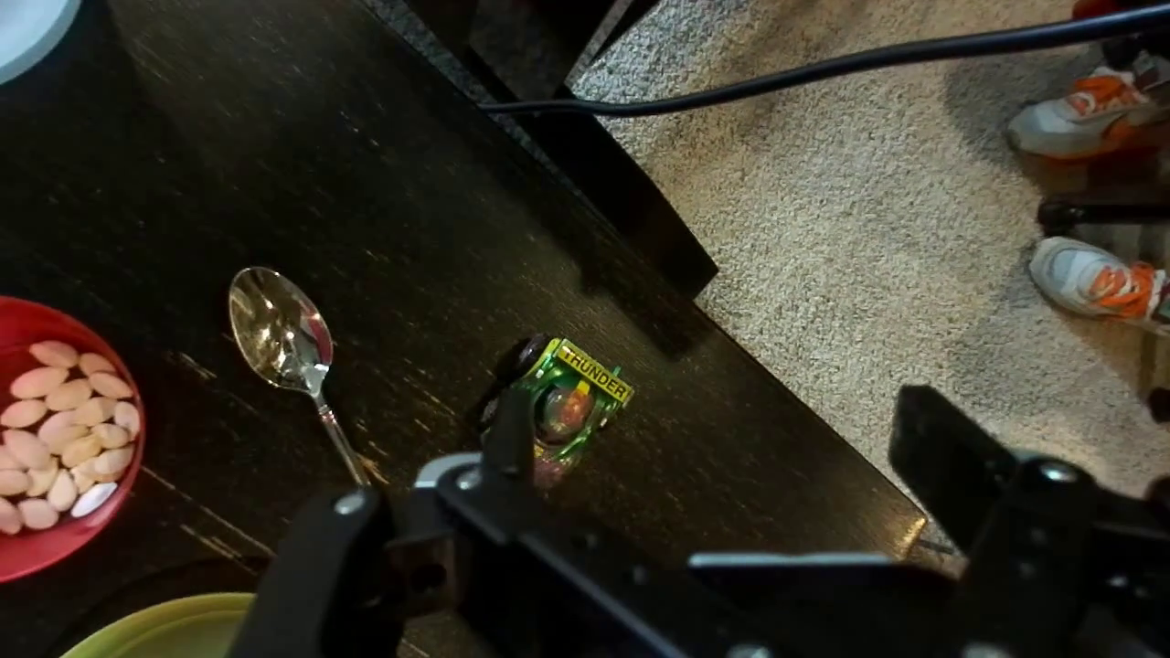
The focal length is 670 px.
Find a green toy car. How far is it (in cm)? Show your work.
Position in the image: (579, 391)
Edges: (501, 362), (590, 437)
Size in pixels = √((590 − 501)² + (437 − 362)²) = 116 px
Physical size ≈ 7.0 cm
Depth = focal length × physical size ÷ size in pixels = 670 × 7.0 ÷ 116 = 40.4 cm
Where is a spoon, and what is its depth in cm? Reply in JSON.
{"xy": [278, 323], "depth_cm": 34.6}
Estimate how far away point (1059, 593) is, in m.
0.081
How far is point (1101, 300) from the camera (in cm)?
106.5
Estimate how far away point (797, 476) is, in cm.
45.6
